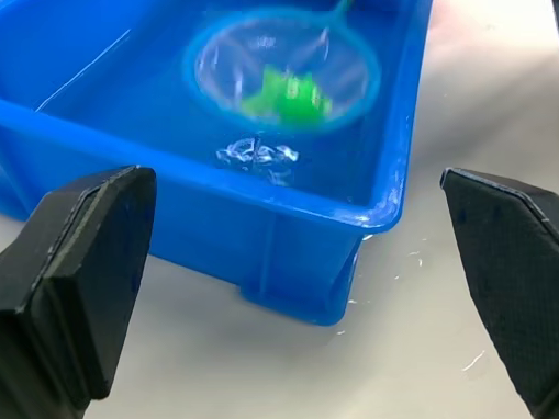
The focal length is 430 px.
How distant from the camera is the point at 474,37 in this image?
1.285ft

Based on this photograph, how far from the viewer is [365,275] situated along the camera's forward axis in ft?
0.71

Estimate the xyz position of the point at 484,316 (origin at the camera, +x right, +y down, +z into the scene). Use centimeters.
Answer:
(3.9, 2.1, 8.3)

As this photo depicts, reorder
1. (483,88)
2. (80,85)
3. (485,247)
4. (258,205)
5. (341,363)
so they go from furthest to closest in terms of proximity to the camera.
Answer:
(483,88) → (80,85) → (341,363) → (258,205) → (485,247)

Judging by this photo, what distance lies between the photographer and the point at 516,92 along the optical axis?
0.34 meters

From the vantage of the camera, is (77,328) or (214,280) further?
(214,280)

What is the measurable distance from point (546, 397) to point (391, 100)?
0.14 meters

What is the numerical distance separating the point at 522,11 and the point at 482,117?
0.20 m

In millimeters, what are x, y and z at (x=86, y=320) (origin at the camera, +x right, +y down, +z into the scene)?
(-27, 16, 61)

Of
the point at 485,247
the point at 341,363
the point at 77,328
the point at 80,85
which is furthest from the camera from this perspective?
the point at 80,85

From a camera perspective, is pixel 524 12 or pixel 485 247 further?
pixel 524 12

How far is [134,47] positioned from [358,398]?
24.2 centimetres

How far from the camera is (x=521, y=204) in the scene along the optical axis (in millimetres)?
72

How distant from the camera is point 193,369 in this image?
7.01 inches

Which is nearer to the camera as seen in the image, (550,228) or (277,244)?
(550,228)

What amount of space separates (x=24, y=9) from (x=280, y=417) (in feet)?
0.70

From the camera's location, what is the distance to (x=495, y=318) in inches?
3.10

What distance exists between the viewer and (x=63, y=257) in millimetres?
58

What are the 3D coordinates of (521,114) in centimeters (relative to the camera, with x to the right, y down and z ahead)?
(18.4, -7.2, 32.5)

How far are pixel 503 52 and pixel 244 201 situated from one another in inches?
13.59

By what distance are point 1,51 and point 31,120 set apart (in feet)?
0.23

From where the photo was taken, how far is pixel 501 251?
77 mm

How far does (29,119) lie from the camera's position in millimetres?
149
